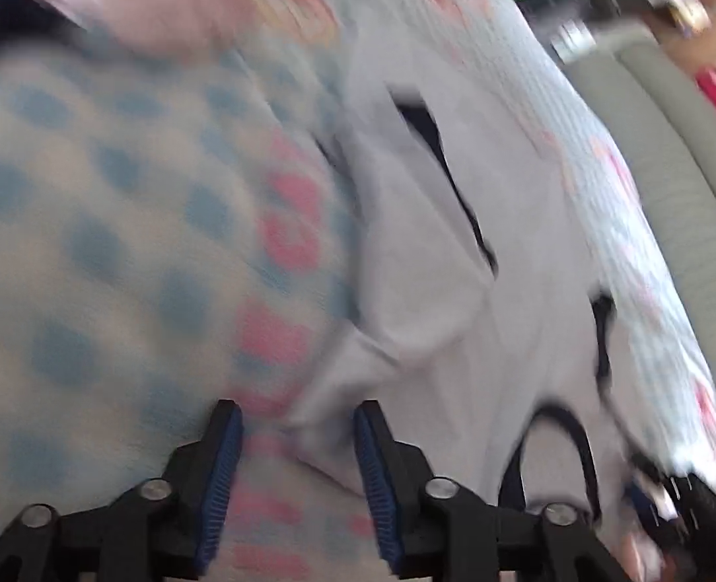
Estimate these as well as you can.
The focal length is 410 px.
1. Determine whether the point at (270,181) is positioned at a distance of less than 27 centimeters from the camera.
Yes.
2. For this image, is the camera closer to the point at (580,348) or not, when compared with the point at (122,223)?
No.
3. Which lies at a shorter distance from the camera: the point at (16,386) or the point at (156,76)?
The point at (16,386).
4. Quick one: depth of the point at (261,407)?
10.8 centimeters.
